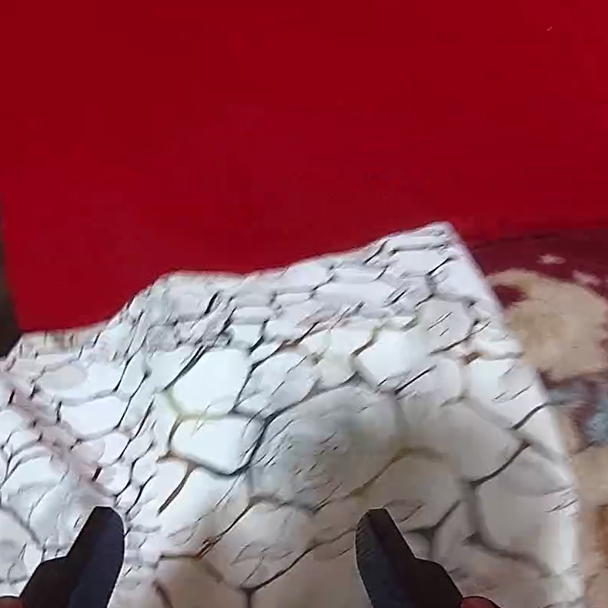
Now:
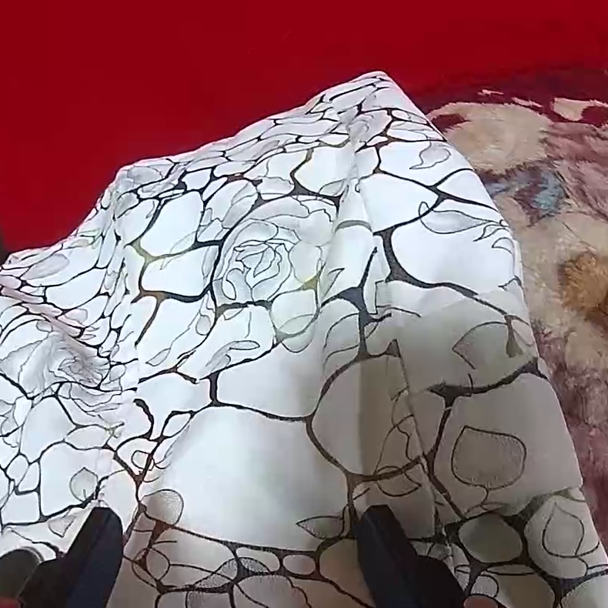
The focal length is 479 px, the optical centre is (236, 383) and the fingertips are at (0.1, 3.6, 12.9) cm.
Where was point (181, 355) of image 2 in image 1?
[206, 539]
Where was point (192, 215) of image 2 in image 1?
[235, 375]
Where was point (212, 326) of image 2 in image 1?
[242, 513]
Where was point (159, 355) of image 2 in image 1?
[183, 533]
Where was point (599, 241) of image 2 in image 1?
out of view
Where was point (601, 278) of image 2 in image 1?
out of view
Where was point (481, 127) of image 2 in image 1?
[542, 316]
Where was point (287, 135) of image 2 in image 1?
[348, 301]
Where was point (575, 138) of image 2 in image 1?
out of view
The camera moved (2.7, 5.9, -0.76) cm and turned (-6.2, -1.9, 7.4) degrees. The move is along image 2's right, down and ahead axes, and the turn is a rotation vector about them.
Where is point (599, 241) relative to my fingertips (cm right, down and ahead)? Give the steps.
Match in image 1: out of view, so can't triangulate
Depth ≈ 14.1 cm
Right of the camera ≈ 14.2 cm
Down from the camera ≈ -5.6 cm
From the fingertips = (right, down, depth) − fingertips = (14.2, -5.6, 14.1) − (0.1, 3.6, 12.9) = (14.1, -9.2, 1.2) cm
Between the fingers? no
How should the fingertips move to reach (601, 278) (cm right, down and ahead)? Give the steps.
Match in image 1: out of view, so can't triangulate
Depth ≈ 13.5 cm
Right of the camera ≈ 13.4 cm
Down from the camera ≈ -3.9 cm
From the fingertips = (right, down, depth) − fingertips = (13.4, -3.9, 13.5) − (0.1, 3.6, 12.9) = (13.3, -7.5, 0.6) cm
Between the fingers? no
